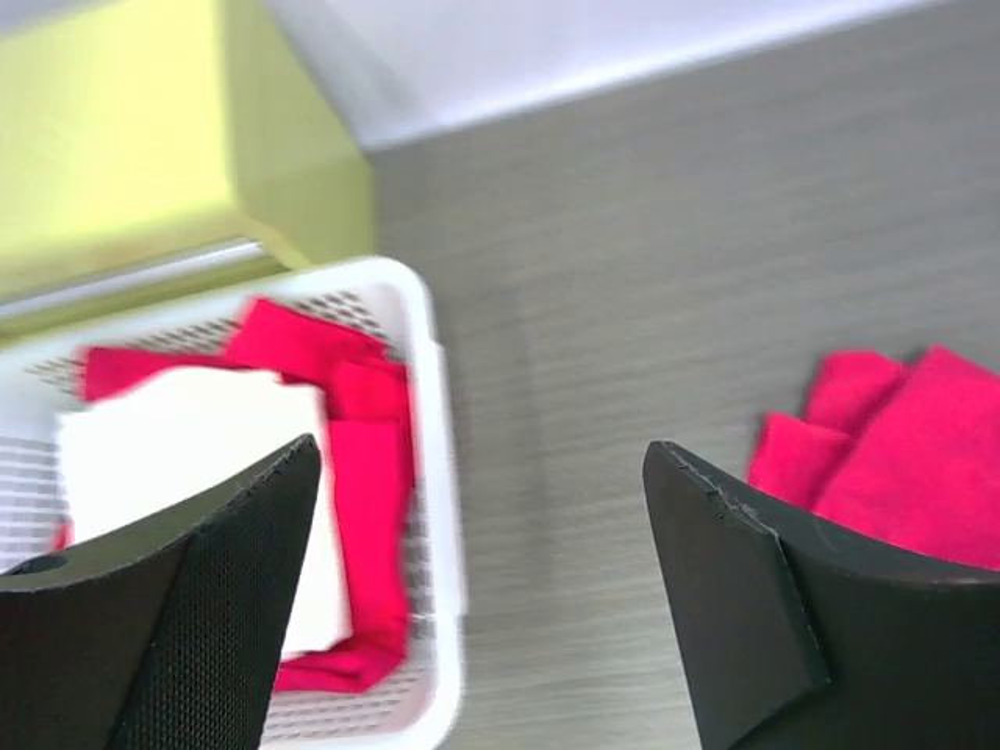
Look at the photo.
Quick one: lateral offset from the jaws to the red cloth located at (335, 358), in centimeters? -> Left 10.2 centimeters
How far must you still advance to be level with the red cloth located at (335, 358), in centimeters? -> 18.1 centimeters
